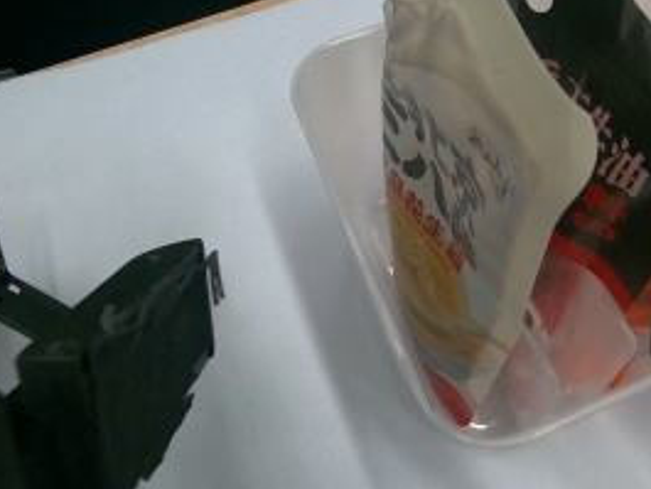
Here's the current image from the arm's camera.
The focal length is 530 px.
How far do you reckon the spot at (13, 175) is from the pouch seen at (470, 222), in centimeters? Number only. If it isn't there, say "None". 29.0
